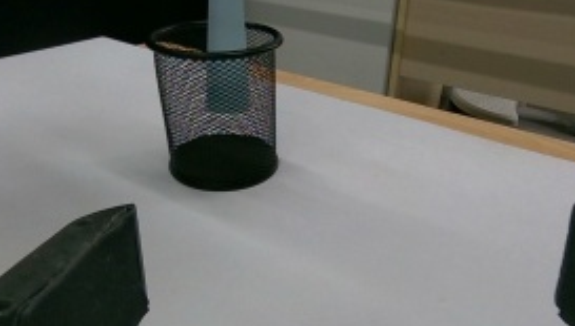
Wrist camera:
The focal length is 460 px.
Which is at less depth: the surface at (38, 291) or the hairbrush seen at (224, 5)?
The nearer to the camera, of the surface at (38, 291) and the hairbrush seen at (224, 5), is the surface at (38, 291).
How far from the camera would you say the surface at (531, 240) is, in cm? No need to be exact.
In this image, the depth of the surface at (531, 240) is roughly 28 centimetres.
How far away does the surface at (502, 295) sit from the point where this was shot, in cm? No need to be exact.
The distance from the camera to the surface at (502, 295) comes out to 24 centimetres.
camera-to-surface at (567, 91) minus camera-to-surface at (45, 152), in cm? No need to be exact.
The extra depth of the surface at (567, 91) over the surface at (45, 152) is 90 centimetres.
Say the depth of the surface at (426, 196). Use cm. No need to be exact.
Relative to the camera, the surface at (426, 196) sits at a depth of 33 centimetres.
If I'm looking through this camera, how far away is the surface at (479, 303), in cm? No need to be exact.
From the lens, the surface at (479, 303) is about 23 centimetres away.
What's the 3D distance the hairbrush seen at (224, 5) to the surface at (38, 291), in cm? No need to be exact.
The segment joining the hairbrush seen at (224, 5) and the surface at (38, 291) has a length of 29 centimetres.
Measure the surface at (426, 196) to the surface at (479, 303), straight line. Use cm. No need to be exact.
The distance of the surface at (426, 196) from the surface at (479, 303) is about 11 centimetres.
